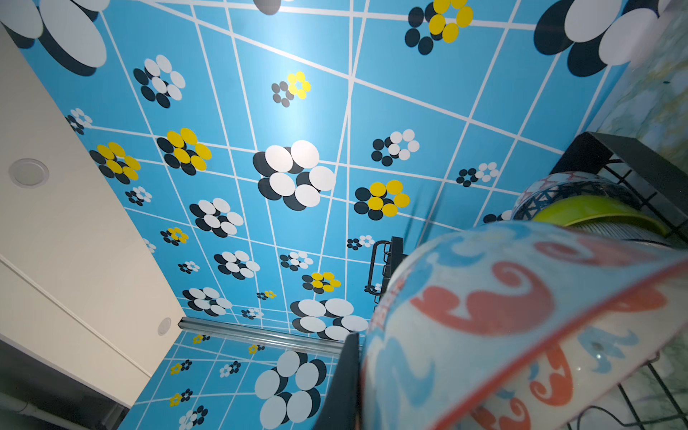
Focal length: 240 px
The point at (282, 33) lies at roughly 343 millimeters from the camera.
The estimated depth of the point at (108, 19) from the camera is 364 millimeters.
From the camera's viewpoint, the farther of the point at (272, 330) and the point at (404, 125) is the point at (272, 330).
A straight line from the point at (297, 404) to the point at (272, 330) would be 245 millimeters long.
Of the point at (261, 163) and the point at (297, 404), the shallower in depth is the point at (261, 163).
